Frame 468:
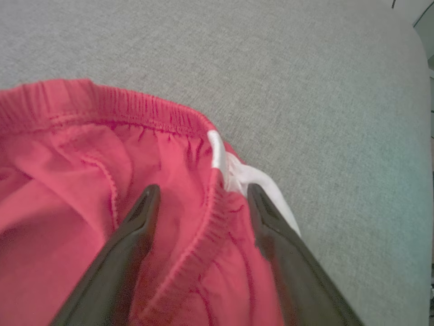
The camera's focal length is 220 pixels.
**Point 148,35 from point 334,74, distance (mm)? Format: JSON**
{"estimate_mm": 152}

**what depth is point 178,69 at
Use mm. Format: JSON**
{"estimate_mm": 156}

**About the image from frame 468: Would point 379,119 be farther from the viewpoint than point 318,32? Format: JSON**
{"estimate": false}

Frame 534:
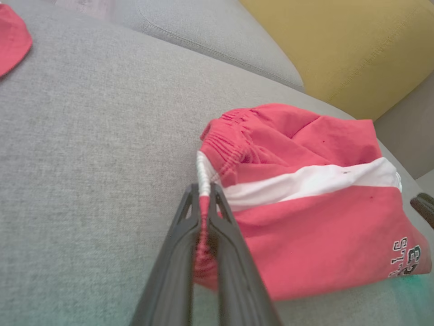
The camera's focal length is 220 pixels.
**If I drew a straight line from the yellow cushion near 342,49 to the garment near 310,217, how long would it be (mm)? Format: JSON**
{"estimate_mm": 732}

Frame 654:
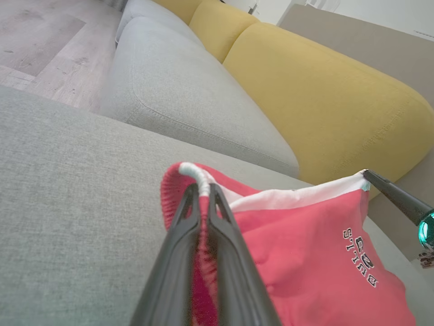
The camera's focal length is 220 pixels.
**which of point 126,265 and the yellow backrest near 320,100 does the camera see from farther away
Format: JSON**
{"estimate": "yellow backrest near 320,100"}

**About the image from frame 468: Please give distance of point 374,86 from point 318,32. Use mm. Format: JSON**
{"estimate_mm": 71}

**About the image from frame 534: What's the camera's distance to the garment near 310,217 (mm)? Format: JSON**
{"estimate_mm": 153}

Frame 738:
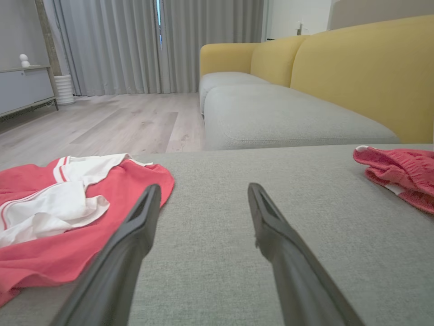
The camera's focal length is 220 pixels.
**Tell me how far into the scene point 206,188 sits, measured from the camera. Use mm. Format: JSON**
{"estimate_mm": 305}

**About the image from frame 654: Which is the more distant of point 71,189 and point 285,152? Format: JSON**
{"estimate": "point 285,152"}

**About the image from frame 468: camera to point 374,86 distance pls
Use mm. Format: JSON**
{"estimate_mm": 196}

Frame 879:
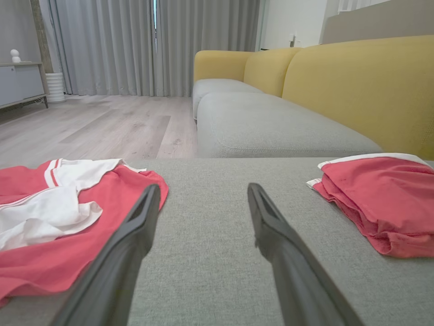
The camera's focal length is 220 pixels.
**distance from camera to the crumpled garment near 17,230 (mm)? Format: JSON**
{"estimate_mm": 187}

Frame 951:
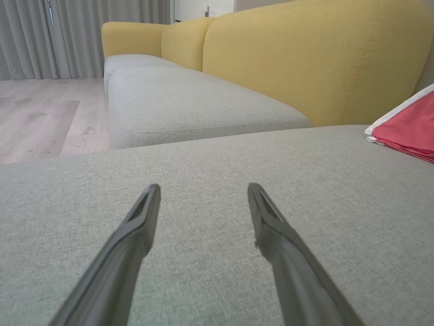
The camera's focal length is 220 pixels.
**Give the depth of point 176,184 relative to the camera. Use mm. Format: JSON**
{"estimate_mm": 213}

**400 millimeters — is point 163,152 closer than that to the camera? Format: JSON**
{"estimate": true}

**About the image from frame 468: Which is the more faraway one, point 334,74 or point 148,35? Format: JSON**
{"estimate": "point 334,74"}

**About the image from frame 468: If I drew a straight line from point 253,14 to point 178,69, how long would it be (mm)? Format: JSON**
{"estimate_mm": 106}

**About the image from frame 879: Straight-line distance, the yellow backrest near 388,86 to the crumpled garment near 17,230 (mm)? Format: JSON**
{"estimate_mm": 1015}

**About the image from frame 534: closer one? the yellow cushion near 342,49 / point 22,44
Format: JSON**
{"estimate": "point 22,44"}

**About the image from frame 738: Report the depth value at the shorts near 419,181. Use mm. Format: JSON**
{"estimate_mm": 262}

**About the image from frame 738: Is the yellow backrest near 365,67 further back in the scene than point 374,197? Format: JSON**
{"estimate": true}

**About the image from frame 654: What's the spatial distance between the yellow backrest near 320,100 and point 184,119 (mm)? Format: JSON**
{"estimate_mm": 529}

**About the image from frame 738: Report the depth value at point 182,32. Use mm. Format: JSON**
{"estimate_mm": 3263}

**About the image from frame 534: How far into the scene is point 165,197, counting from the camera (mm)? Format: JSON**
{"estimate_mm": 147}

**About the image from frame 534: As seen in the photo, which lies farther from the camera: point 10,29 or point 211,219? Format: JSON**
{"estimate": "point 10,29"}

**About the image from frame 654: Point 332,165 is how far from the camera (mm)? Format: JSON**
{"estimate_mm": 688}

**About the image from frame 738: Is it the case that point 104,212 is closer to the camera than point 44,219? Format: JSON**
{"estimate": false}

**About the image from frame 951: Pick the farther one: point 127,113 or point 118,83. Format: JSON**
{"estimate": "point 118,83"}

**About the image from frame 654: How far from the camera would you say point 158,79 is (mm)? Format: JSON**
{"estimate_mm": 523}

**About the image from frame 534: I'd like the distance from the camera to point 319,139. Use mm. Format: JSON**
{"estimate_mm": 228}

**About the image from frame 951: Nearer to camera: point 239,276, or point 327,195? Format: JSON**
{"estimate": "point 239,276"}

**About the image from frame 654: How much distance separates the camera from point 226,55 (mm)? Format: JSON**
{"estimate_mm": 1508}

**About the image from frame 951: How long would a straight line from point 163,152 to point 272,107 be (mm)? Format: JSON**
{"estimate_mm": 464}

